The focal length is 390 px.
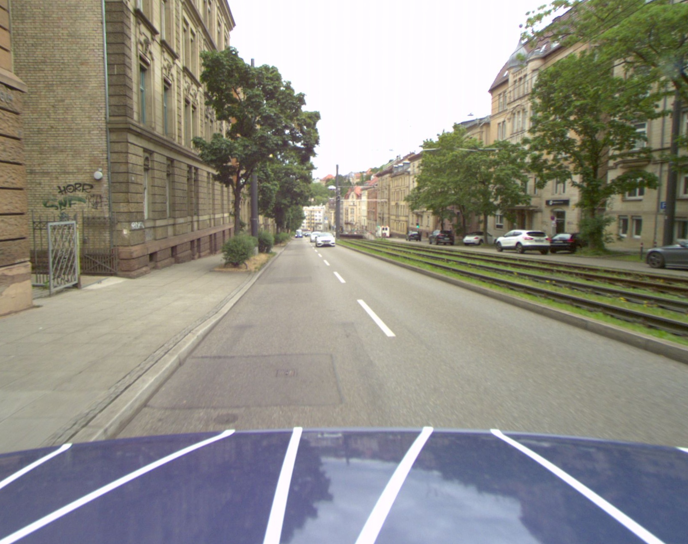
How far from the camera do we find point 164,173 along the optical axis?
13.9 meters

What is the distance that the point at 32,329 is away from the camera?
19.3 feet

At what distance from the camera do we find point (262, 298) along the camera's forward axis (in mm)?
9900

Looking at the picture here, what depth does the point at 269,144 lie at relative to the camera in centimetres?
1226

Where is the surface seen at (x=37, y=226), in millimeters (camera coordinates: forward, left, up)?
(8653, 7673, 1113)

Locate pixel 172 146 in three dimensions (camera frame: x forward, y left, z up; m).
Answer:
(14.11, 6.88, 4.96)

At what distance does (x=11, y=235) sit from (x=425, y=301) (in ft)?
27.6

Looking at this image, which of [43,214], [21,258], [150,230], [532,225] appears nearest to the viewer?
[21,258]

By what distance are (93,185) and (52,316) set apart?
5.56 meters

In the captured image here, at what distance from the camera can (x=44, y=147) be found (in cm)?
1037

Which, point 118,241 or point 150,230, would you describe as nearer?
point 118,241

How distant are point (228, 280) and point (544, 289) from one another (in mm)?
9199

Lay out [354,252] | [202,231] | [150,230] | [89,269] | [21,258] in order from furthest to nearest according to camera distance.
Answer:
1. [354,252]
2. [202,231]
3. [150,230]
4. [89,269]
5. [21,258]

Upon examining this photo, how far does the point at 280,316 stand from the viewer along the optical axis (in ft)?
25.1

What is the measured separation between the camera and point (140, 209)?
11846 millimetres

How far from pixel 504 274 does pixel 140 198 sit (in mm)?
12149

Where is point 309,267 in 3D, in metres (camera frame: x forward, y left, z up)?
(18.29, 1.80, 0.24)

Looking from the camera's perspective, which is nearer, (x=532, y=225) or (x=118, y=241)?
(x=118, y=241)

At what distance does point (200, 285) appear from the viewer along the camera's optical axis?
11.2 m

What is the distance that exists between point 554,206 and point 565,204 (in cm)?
166

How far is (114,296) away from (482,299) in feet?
28.6

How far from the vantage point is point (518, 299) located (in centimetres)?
902

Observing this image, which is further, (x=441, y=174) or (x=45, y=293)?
(x=441, y=174)
